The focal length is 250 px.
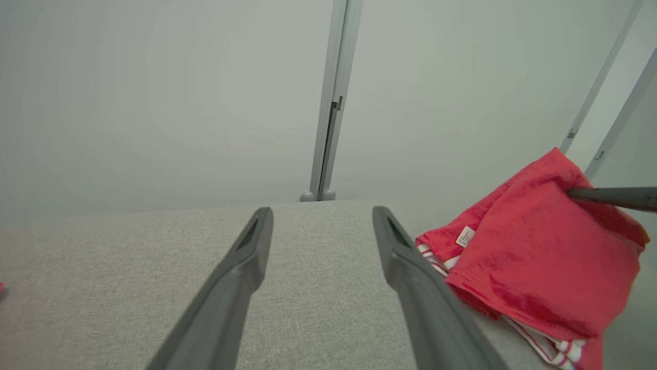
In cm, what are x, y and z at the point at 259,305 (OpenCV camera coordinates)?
(-5.9, 9.4, 21.7)

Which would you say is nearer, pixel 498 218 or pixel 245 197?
pixel 498 218

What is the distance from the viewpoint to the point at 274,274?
0.822ft

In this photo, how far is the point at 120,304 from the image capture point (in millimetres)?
198

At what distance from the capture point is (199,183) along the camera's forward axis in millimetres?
593

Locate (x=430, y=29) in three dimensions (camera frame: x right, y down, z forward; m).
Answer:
(0.256, -0.420, 0.613)

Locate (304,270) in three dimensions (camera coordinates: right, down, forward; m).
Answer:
(-0.025, 0.076, 0.261)

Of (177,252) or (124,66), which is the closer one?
(177,252)

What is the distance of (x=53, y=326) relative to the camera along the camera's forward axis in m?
0.173

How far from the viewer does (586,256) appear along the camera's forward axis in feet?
0.774

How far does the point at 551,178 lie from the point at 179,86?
62.0 cm

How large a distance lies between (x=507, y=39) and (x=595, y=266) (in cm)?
74.3

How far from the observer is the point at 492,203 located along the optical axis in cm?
29.4

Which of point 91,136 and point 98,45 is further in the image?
point 91,136

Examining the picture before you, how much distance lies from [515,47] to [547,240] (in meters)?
0.750

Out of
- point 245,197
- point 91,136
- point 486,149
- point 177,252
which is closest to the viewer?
point 177,252

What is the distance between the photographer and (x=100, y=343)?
16.9 centimetres

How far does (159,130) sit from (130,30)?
7.13 inches

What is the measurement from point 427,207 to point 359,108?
33.5cm

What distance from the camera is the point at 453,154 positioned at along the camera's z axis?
84.1 centimetres

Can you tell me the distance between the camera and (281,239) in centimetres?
30.5

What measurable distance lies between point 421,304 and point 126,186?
66.3 cm

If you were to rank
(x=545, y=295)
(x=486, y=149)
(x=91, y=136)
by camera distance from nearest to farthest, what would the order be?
(x=545, y=295) < (x=91, y=136) < (x=486, y=149)
